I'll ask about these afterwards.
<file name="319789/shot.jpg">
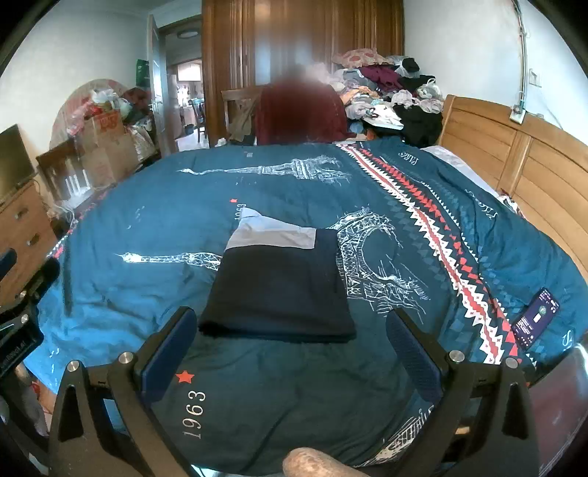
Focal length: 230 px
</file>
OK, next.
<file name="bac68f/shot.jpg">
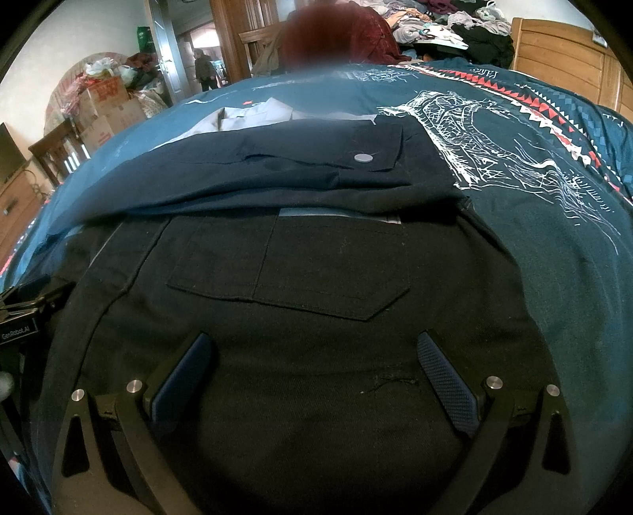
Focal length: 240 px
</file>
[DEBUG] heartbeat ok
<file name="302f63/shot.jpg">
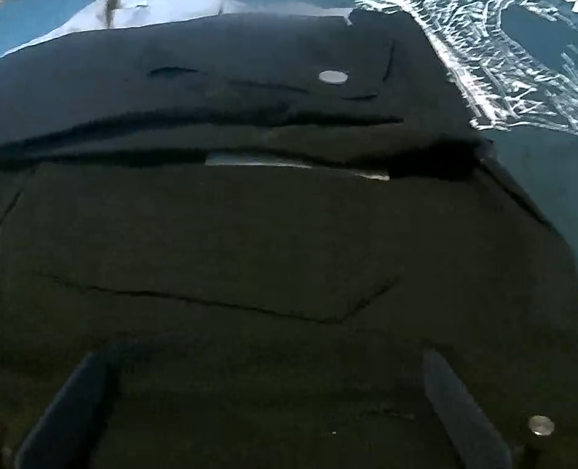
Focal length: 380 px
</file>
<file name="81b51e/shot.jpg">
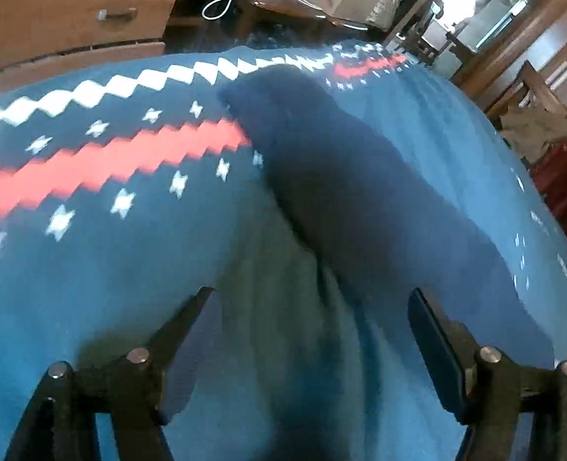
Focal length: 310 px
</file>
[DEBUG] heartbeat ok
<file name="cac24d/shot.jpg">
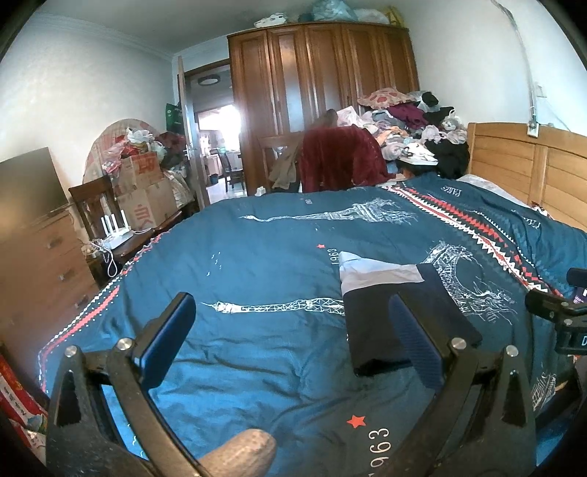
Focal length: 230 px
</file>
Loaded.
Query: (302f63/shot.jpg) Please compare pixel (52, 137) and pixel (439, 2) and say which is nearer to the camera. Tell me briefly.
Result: Closer: pixel (52, 137)
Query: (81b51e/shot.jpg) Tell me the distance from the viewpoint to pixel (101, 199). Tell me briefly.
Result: The depth is 5.2 inches.
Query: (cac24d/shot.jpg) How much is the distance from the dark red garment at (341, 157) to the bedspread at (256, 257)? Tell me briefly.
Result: It comes to 45.1 inches.
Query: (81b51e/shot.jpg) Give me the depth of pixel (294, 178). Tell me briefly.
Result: About 7.9 inches from the camera.
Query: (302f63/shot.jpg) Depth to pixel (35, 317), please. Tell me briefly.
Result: Depth: 4.3 inches.
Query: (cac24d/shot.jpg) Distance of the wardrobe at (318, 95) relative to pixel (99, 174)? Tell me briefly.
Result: I'd say 80.3 inches.
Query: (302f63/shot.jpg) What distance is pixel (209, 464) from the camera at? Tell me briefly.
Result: About 3.1 inches from the camera.
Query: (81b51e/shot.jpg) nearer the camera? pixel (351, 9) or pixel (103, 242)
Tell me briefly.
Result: Pixel (103, 242) is closest.
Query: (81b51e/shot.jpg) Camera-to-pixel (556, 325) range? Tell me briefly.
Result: About 14.1 inches from the camera.
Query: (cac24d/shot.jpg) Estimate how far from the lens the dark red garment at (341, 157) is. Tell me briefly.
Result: Its depth is about 59.9 inches.
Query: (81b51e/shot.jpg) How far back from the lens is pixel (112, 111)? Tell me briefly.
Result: About 6.4 inches from the camera.
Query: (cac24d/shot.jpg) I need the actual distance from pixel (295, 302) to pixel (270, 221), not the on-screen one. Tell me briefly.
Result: That's roughly 18.4 inches.
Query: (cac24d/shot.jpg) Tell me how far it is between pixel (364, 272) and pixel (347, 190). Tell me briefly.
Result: Approximately 33.6 inches.
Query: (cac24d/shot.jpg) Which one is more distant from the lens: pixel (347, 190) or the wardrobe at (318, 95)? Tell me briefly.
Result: Probably the wardrobe at (318, 95).
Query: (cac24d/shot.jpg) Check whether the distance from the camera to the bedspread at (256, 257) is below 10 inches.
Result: No.
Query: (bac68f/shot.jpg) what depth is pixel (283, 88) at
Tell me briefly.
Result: That's 19.7 inches.
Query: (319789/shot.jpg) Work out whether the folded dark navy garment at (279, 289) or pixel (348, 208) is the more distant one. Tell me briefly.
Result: Pixel (348, 208) sits farther back.
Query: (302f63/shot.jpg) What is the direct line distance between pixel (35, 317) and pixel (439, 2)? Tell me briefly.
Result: My estimate is 15.3 inches.
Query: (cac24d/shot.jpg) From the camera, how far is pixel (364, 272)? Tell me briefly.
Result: Roughly 22.7 inches from the viewpoint.
